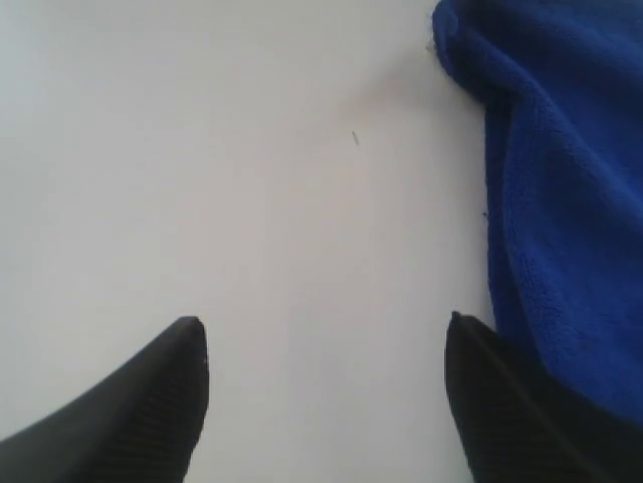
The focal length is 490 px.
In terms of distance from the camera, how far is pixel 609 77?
209mm

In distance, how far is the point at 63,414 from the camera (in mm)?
77

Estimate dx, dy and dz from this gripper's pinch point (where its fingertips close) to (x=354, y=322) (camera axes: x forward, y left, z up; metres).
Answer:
(0.082, -0.012, -0.010)

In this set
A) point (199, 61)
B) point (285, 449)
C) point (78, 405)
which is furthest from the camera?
point (199, 61)

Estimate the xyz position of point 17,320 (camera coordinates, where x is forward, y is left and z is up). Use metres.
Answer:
(0.191, 0.115, -0.039)

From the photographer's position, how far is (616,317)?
0.19 meters

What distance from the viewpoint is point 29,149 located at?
0.678 ft

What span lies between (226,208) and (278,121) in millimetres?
46

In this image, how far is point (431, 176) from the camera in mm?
218

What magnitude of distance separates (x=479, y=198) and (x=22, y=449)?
0.624ft

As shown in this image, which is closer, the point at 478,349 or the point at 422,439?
the point at 478,349

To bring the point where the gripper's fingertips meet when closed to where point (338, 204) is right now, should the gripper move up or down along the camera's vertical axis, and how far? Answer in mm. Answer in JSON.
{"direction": "up", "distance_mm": 38}

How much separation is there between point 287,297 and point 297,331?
1.4cm

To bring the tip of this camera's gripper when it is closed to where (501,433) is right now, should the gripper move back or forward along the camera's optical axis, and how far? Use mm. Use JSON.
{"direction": "back", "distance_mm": 32}

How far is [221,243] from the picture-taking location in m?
0.20

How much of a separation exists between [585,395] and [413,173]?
0.11 meters

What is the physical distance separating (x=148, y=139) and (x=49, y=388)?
10.4 centimetres

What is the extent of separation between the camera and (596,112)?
0.690 ft

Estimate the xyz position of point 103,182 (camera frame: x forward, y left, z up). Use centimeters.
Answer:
(20.6, 8.9, 1.5)

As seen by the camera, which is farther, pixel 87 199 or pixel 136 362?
pixel 87 199

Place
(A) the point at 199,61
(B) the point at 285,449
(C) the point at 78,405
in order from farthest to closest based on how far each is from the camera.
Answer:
(A) the point at 199,61
(B) the point at 285,449
(C) the point at 78,405

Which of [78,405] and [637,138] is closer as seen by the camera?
[78,405]

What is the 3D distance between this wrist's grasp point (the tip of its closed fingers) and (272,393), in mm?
84

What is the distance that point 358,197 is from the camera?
0.701 feet

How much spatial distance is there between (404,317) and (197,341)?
11.5 centimetres

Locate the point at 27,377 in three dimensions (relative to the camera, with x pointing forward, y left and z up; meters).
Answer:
(0.186, 0.109, -0.059)

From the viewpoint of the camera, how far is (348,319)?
20.2cm
